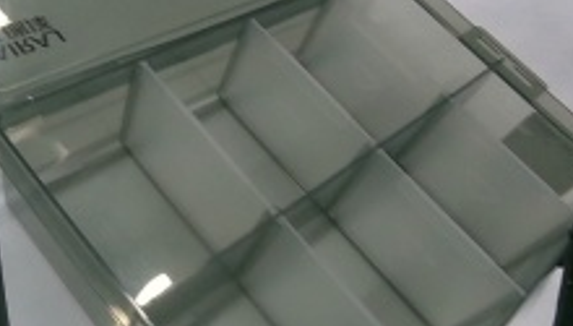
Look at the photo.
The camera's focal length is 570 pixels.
Pick the nearer of the point at 204,71 and the point at 279,74.
Options: the point at 279,74 | the point at 204,71
the point at 279,74
nearer the camera? the point at 457,207 or the point at 139,63
Options: the point at 139,63 | the point at 457,207
the point at 139,63
Compute the norm of the vector from the point at 470,324 to the point at 279,74.
Options: 2 cm | 5 cm | 11 cm | 1 cm
11 cm
Taking depth into account, what's the distance between the point at 139,63 and the point at 35,243?
Options: 6 cm | 4 cm | 9 cm
6 cm
